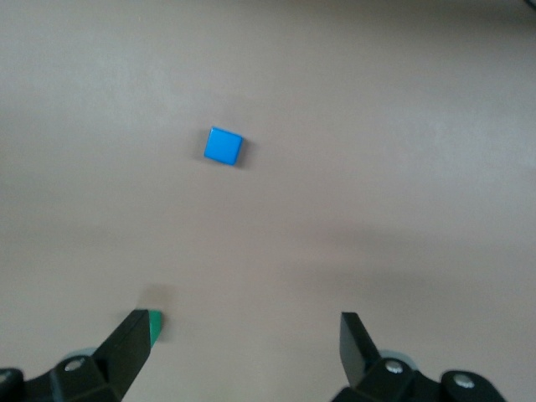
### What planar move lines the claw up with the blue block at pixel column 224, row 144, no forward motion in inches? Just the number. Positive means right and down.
-2.2, -4.3

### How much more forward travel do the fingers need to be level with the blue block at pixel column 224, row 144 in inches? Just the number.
13.7

